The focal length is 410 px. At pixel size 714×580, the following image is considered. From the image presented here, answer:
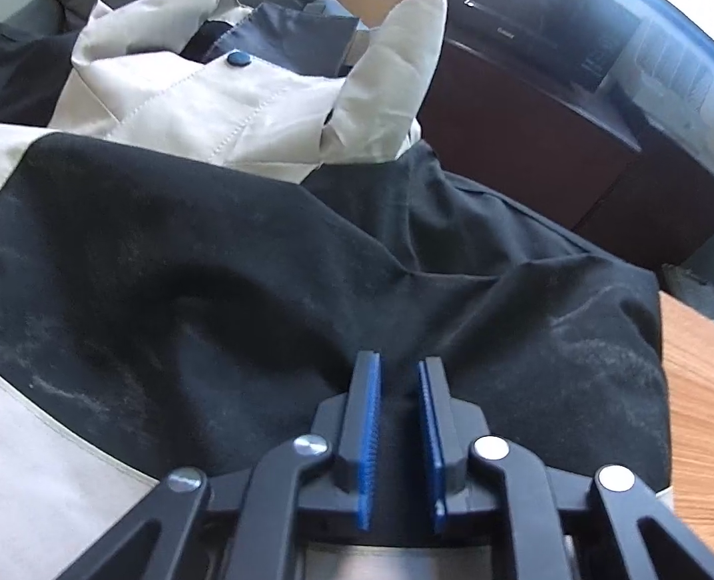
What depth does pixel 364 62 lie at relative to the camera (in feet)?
0.563

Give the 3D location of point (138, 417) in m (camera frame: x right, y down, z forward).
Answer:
(-0.066, 0.039, 0.106)

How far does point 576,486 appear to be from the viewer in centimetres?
6.8

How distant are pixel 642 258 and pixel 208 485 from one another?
4.778ft

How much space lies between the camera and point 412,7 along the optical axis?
17.1cm

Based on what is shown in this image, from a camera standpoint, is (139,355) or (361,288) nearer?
(139,355)

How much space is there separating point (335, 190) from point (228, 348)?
77 mm

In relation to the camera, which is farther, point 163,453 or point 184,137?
point 184,137

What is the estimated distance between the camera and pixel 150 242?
0.126m

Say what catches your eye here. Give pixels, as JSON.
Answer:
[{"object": "beige collar", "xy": [198, 101]}]

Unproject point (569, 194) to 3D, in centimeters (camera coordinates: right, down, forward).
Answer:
(60.1, -26.5, 102.9)

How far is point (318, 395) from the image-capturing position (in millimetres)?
124

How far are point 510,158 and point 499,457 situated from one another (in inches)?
42.56

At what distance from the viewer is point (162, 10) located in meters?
0.206

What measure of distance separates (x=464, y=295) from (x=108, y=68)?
0.224m

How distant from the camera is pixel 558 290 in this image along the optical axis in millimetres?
153

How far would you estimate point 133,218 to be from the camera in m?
0.127

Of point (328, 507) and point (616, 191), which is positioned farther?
point (616, 191)
